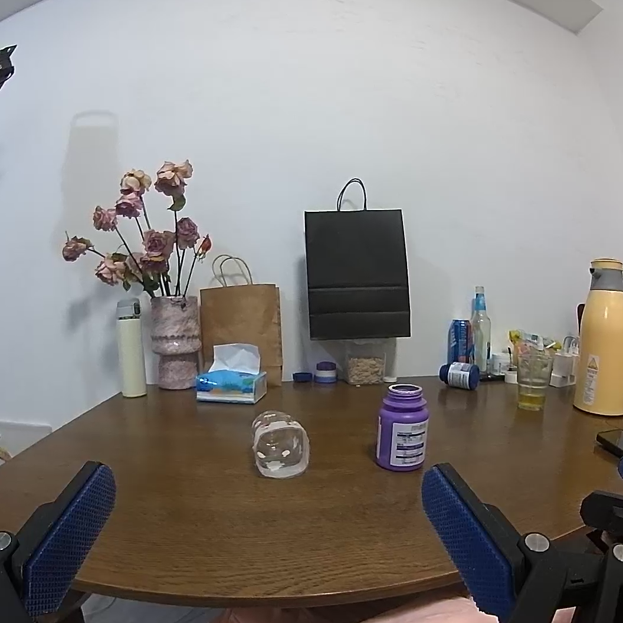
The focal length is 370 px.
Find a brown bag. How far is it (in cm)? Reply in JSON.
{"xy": [235, 312], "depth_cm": 92.8}
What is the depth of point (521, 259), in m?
0.933
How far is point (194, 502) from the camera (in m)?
0.354
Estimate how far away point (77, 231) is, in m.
0.954
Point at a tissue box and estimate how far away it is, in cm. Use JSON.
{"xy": [235, 386], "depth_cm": 74.9}
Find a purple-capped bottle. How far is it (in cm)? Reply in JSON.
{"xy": [402, 419], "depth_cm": 39.7}
